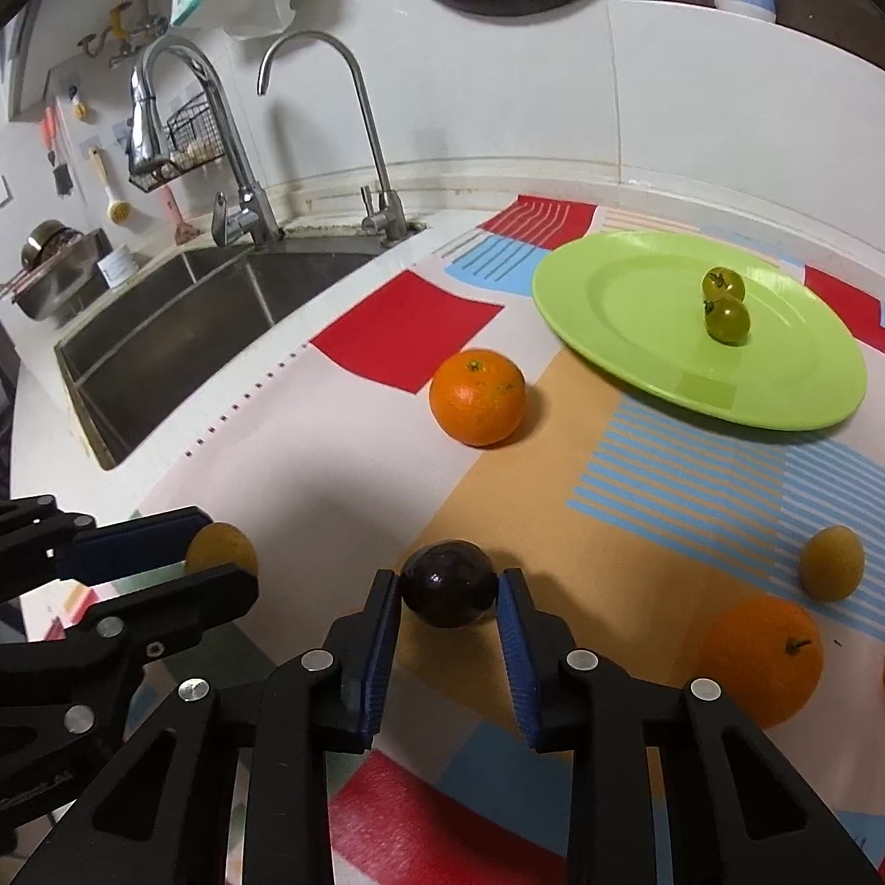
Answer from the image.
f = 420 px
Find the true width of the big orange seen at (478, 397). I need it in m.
0.041 m
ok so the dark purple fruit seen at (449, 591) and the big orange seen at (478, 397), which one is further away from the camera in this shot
The big orange
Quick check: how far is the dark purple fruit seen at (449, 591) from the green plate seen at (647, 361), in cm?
14.2 cm
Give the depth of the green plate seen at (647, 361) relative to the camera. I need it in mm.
178 mm
